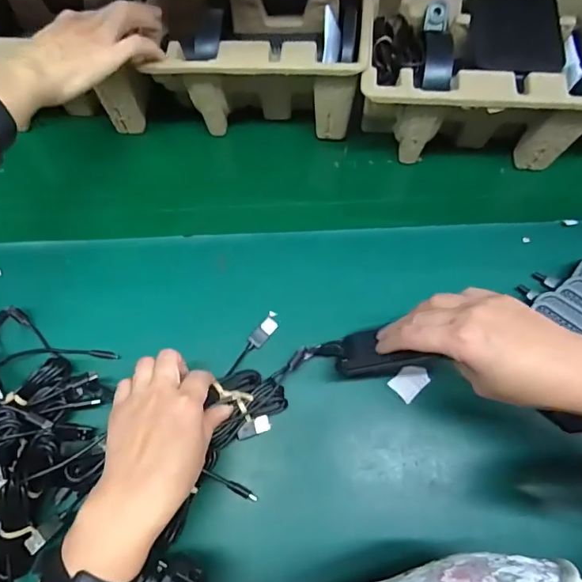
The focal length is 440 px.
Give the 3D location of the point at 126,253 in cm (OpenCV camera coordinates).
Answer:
(-17.5, -3.9, 46.5)

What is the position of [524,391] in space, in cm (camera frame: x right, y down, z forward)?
(14.5, 6.3, 28.4)

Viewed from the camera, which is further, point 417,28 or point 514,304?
point 417,28

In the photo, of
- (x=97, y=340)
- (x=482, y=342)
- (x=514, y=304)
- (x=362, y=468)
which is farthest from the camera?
(x=97, y=340)

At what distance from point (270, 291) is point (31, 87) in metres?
0.286

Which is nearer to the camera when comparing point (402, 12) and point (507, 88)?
point (507, 88)

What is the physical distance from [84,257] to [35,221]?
0.174 metres

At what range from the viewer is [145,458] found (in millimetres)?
282

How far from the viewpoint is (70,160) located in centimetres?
56.0

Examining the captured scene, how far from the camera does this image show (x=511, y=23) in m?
0.434

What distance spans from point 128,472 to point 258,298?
0.831 ft

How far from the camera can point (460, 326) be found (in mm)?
303

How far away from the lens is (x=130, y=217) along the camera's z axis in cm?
61.6

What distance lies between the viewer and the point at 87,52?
14.49 inches

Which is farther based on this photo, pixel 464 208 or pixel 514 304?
pixel 464 208

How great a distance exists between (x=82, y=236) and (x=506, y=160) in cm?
54.3

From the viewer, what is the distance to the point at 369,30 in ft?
1.437

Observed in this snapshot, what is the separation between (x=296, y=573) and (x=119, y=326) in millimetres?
285

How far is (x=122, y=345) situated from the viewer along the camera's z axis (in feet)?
1.487

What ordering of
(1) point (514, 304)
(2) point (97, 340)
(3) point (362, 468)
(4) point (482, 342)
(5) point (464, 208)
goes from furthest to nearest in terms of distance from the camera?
(5) point (464, 208)
(2) point (97, 340)
(3) point (362, 468)
(1) point (514, 304)
(4) point (482, 342)

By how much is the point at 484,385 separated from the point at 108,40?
40.4 cm

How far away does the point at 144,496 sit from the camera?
0.896ft

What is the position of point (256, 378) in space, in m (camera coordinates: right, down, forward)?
(-0.031, 0.078, 0.391)
